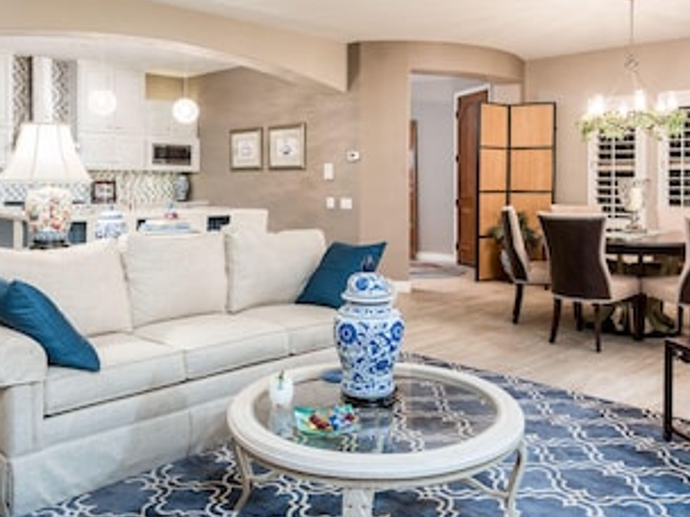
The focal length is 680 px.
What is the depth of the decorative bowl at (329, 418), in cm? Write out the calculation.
Edges: (294, 423), (358, 419)
Physical size ≈ 20.9 cm
Apparent size = √((358 - 294)² + (423 - 419)²) = 64 px
Distance = focal length × physical size / apparent size = 680 × 20.9 / 64 = 222.1 cm
